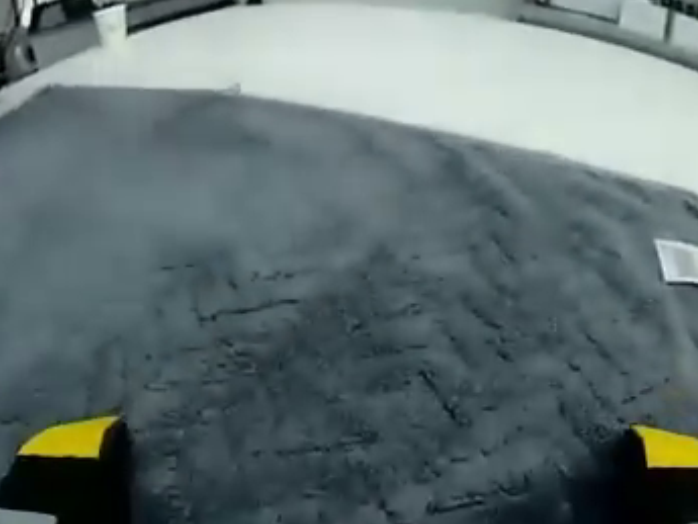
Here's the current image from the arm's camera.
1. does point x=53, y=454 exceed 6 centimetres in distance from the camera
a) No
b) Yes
b
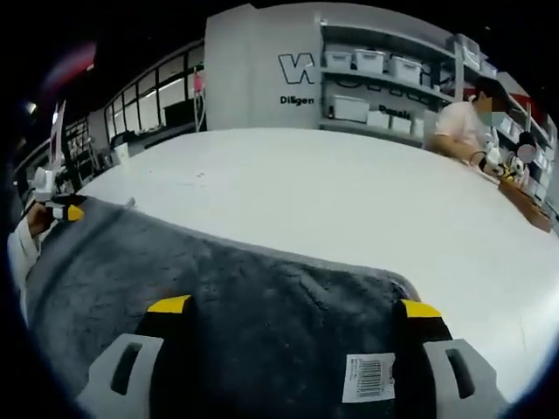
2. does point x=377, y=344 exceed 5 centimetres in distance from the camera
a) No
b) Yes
b
